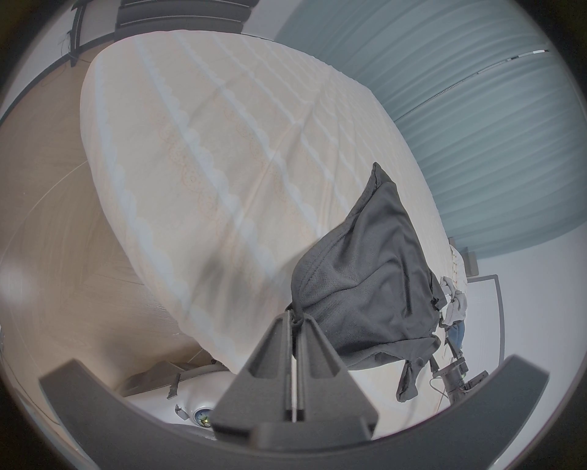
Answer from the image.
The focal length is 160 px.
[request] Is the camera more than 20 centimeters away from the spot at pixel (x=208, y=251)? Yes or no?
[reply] no
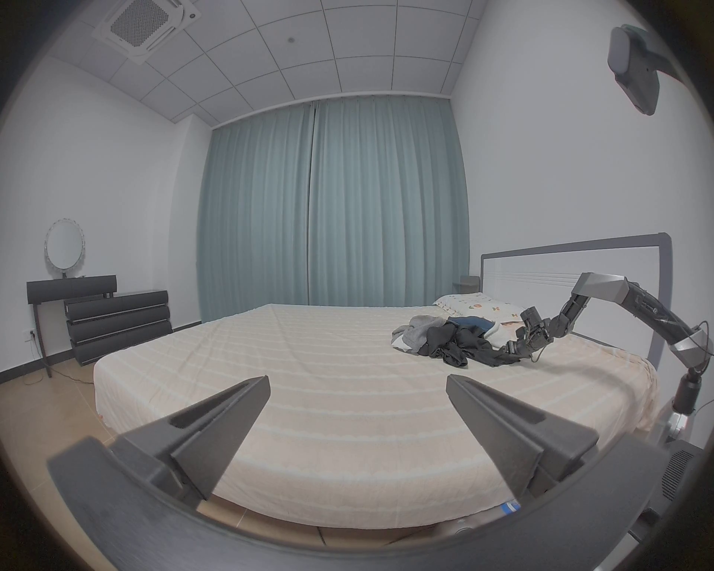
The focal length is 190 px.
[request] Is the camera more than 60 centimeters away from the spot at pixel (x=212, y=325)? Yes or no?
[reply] yes
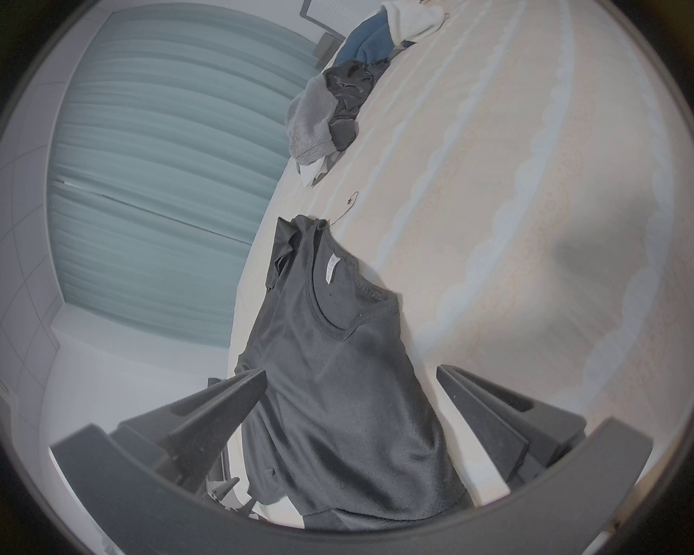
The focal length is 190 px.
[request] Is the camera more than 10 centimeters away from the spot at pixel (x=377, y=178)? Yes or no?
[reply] yes
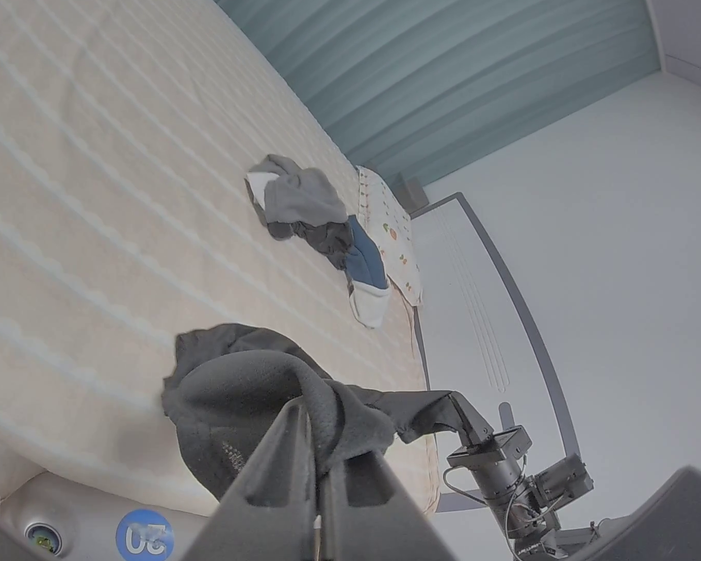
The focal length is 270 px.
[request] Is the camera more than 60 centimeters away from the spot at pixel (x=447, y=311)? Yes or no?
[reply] yes
